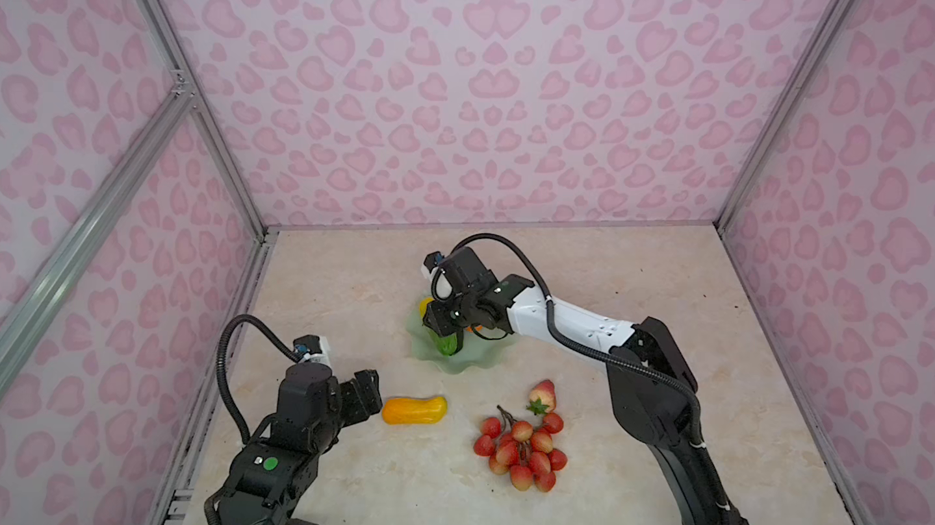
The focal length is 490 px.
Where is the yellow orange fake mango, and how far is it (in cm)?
(430, 409), 88.8 cm
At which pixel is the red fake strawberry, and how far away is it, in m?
(542, 396), 0.890 m
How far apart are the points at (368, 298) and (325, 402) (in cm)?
49.1
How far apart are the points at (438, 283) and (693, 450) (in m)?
0.455
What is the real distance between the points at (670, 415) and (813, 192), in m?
0.686
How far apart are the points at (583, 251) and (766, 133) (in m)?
0.462
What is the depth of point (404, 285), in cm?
111.9
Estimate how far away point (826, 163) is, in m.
0.932
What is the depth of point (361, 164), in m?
1.127
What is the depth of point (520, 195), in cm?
120.9
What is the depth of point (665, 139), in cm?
108.5
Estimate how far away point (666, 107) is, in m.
1.022
